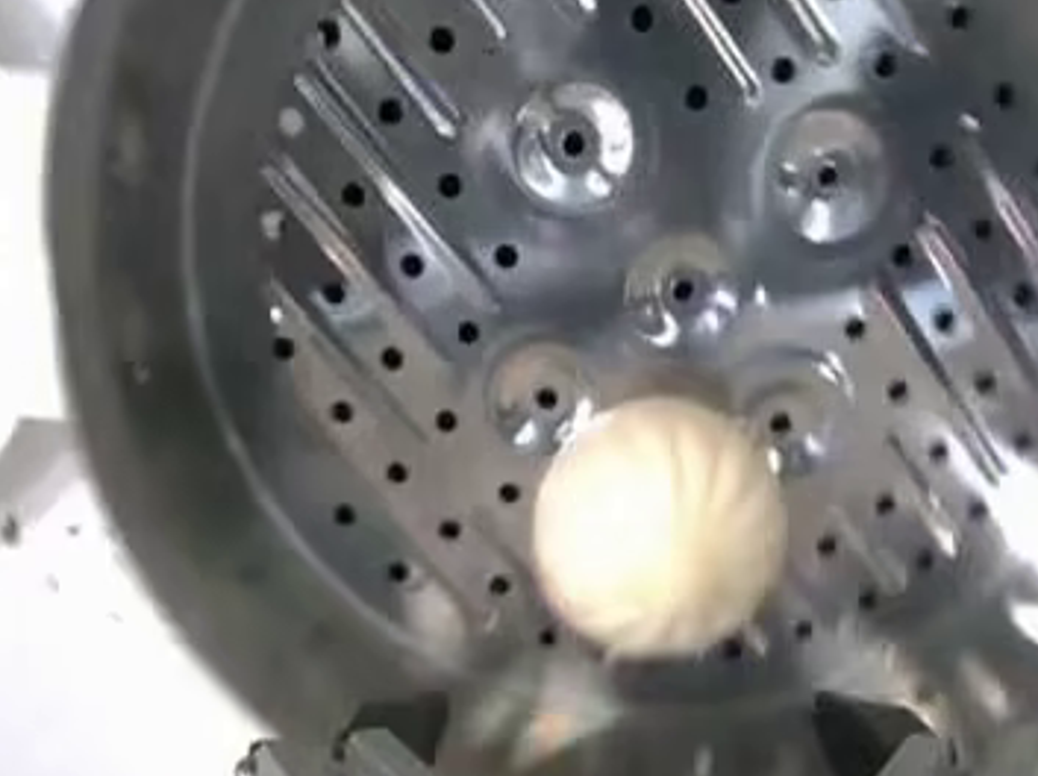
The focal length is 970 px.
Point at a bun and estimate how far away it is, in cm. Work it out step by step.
Location: (657, 518)
Edges: (658, 398), (658, 656)
Size in pixels = 656 − 398 = 258 px
Physical size ≈ 7.6 cm
Distance from the camera = focal length × physical size / size in pixels = 970 × 7.6 / 258 = 28.6 cm
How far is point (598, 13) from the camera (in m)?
0.267
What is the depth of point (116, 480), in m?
0.237
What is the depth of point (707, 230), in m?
0.289
